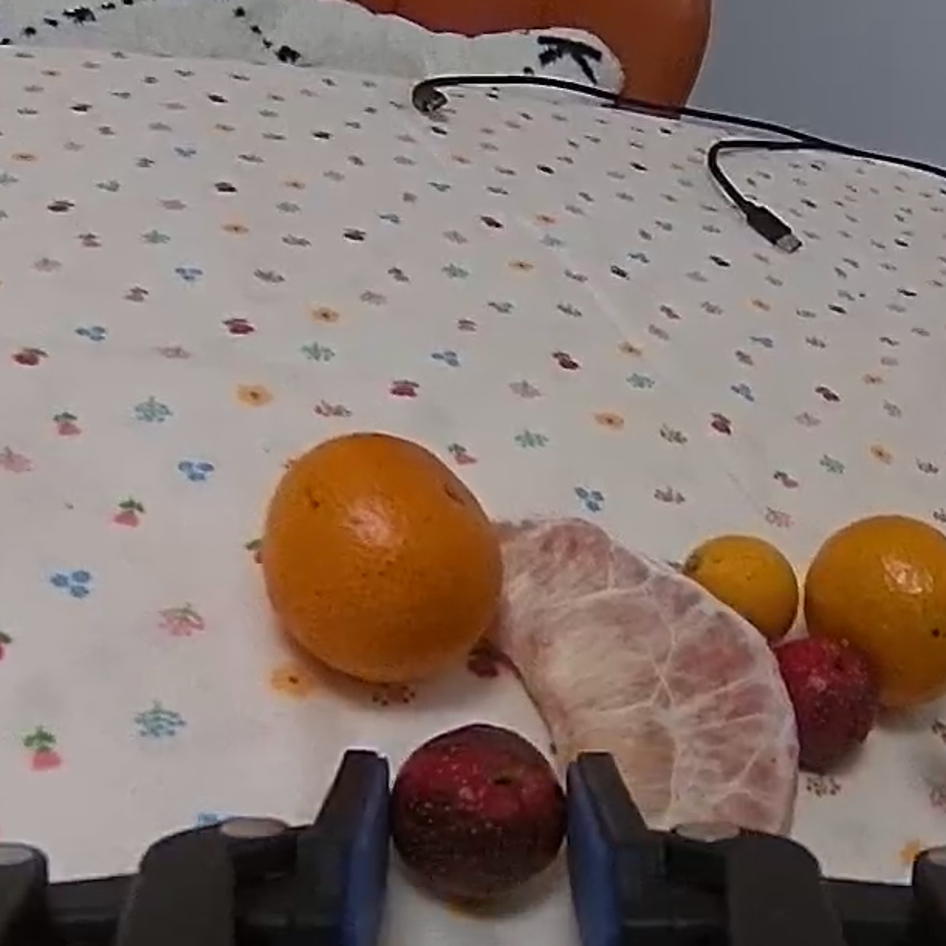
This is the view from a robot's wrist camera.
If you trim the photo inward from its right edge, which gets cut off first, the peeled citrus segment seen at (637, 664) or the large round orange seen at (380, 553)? the peeled citrus segment
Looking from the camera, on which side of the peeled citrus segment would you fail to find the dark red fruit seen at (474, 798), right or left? right
